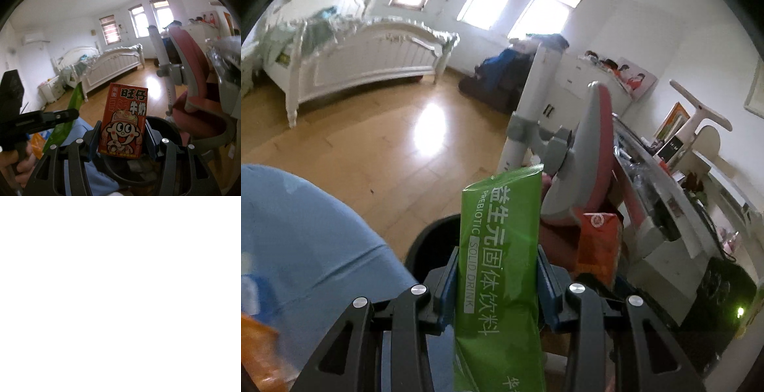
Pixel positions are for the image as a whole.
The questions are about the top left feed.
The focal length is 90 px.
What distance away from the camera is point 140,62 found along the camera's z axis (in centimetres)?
245.7

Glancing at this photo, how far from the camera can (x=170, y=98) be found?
0.571 metres

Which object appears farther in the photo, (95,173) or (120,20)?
(120,20)

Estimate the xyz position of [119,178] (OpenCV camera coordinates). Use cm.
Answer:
(-0.6, 21.8, 19.5)

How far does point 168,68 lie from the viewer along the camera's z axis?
459 millimetres

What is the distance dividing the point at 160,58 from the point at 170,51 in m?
1.964

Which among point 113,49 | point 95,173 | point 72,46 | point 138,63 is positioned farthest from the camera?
point 72,46

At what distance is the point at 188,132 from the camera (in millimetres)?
341

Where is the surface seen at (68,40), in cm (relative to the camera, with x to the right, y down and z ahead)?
(-201.4, -228.4, 256.7)

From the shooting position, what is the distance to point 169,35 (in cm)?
25.9

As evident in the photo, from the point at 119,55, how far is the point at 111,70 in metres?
0.397

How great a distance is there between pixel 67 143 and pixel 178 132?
347 mm

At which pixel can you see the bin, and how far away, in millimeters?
(168, 127), 301 millimeters

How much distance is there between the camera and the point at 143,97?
0.362ft

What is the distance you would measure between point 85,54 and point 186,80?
3662 millimetres

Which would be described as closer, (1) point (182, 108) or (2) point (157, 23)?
(1) point (182, 108)

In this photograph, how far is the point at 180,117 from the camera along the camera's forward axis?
0.383 metres

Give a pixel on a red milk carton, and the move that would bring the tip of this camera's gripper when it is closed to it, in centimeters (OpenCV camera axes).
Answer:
[123, 120], offset (0.2, -1.4, -2.7)

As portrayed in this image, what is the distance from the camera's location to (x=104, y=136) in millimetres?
99

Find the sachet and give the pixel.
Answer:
(59, 132)
